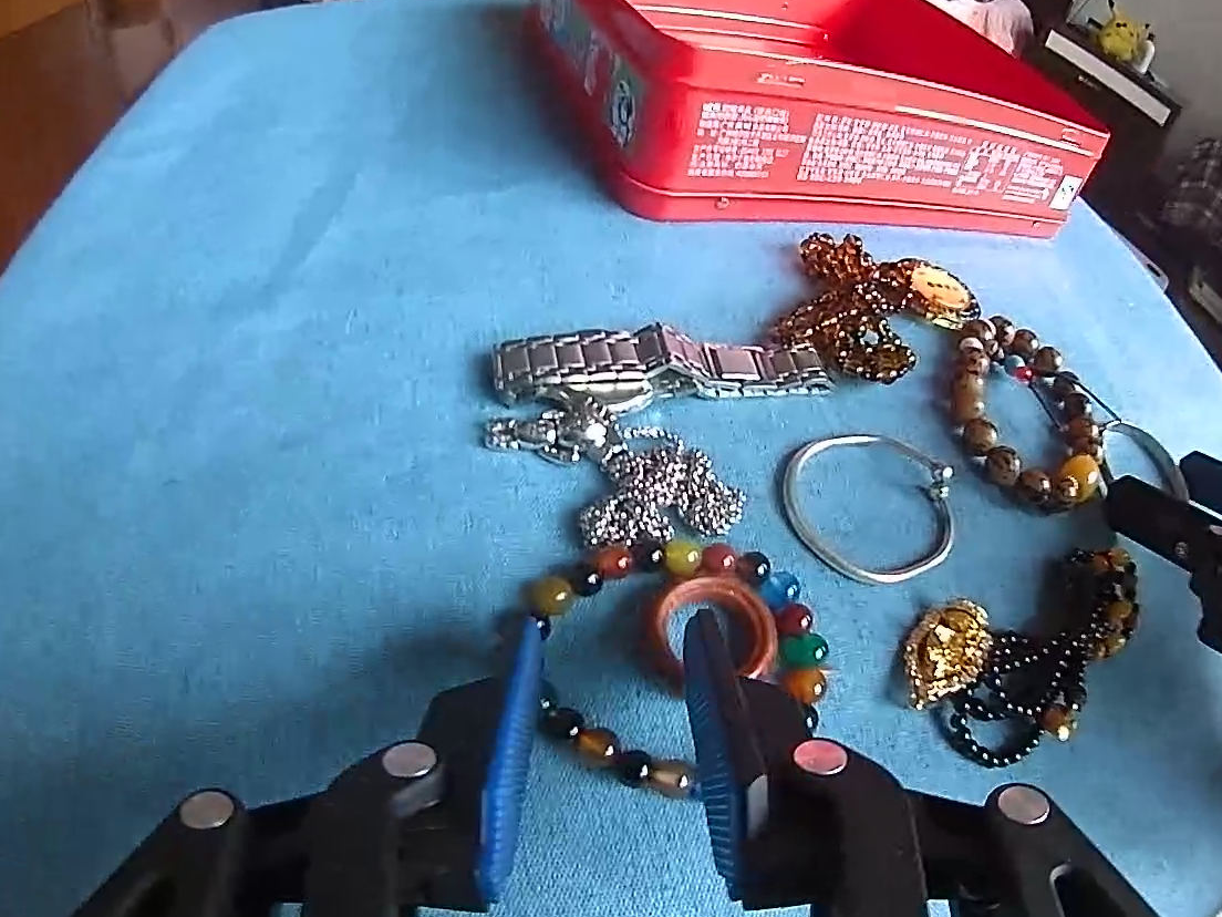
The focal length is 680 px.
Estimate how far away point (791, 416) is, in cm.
18.4
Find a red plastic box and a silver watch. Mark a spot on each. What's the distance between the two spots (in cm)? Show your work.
Red plastic box: at (743, 83), depth ≈ 19.0 cm
Silver watch: at (620, 368), depth ≈ 17.5 cm
Difference in the image plane ≈ 10.3 cm
Depth difference = 19.0 - 17.5 = 1.5 cm
Straight-line distance = √(difference in the image plane² + depth difference²) = √(10.3² + 1.5²) = 10.4 cm
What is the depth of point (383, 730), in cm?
12.0
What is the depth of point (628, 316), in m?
0.199
